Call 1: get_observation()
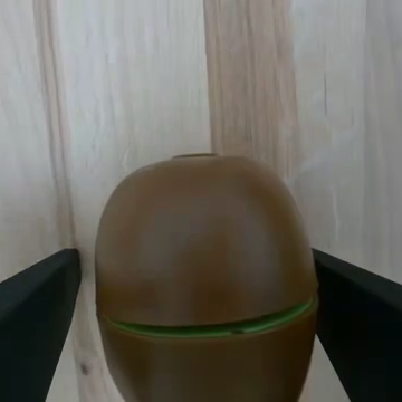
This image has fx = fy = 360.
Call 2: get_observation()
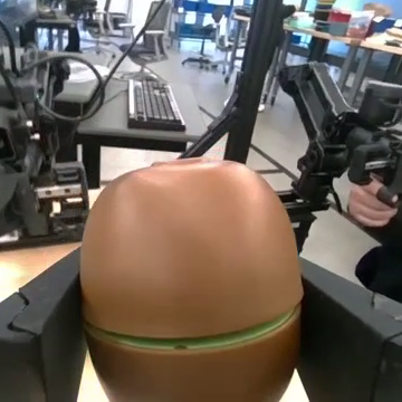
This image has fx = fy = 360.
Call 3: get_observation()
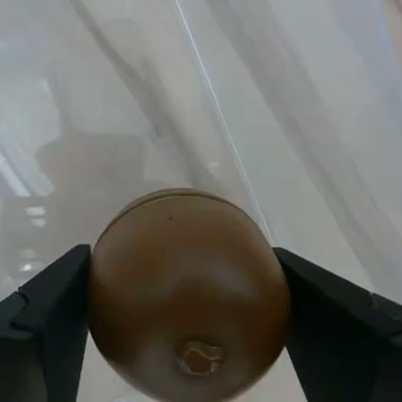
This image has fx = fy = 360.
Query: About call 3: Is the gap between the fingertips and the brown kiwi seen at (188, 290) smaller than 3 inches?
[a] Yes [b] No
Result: a
